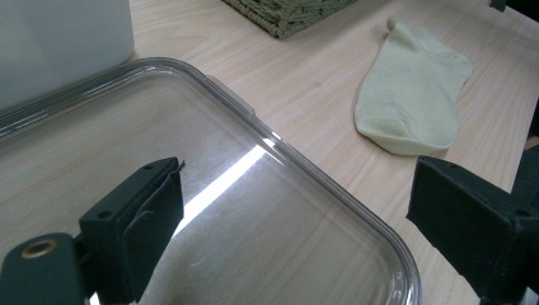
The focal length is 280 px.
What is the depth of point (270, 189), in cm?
14.9
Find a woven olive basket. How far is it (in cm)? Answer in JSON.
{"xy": [284, 15], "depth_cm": 21.0}
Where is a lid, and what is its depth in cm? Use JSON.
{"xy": [280, 242], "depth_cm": 13.4}
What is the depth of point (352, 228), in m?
0.147
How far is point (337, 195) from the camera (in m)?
0.155
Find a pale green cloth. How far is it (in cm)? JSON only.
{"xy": [407, 116], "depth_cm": 20.9}
